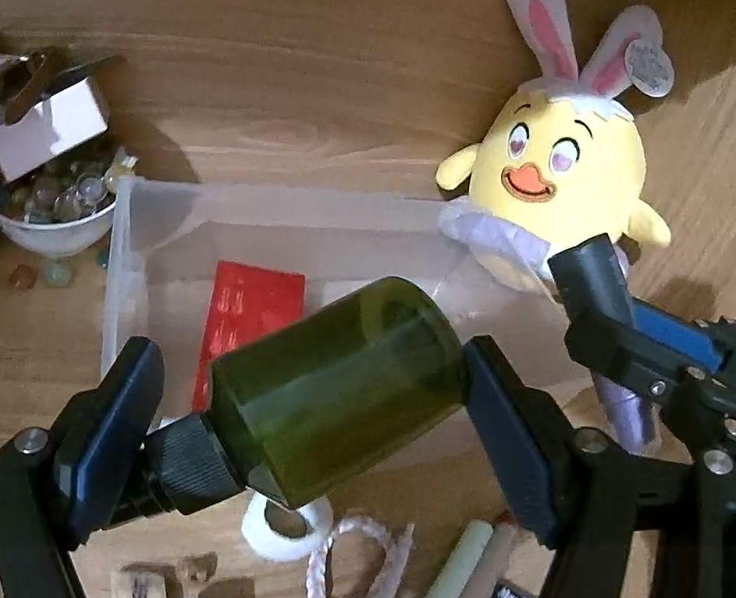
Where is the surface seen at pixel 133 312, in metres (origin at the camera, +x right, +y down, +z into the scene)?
(-0.132, 0.011, 0.250)

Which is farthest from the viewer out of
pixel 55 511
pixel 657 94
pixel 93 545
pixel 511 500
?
pixel 657 94

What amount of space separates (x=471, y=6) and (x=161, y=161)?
282mm

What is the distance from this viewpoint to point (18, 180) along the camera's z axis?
8.86 inches

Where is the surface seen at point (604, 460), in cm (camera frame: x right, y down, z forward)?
(4.2, 3.0, 7.5)

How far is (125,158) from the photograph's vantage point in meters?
0.271

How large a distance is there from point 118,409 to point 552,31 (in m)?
0.396

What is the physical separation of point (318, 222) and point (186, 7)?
17.3cm

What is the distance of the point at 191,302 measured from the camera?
0.295 m

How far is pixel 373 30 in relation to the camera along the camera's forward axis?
0.323 metres

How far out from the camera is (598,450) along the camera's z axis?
77 mm

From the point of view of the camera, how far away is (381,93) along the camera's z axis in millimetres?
369

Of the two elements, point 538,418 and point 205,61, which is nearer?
point 538,418

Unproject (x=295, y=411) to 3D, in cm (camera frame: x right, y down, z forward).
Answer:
(-1.4, 2.3, 9.4)

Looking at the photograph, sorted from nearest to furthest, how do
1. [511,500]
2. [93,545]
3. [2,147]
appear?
[511,500], [93,545], [2,147]

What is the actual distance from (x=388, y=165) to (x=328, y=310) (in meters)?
0.340

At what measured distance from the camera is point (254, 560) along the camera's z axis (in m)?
0.203

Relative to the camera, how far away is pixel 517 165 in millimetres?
355

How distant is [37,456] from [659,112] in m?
0.473

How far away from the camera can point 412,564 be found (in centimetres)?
22.7

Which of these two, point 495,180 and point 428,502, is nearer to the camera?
point 428,502

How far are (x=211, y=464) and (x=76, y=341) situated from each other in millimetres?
201

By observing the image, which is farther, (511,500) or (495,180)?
(495,180)
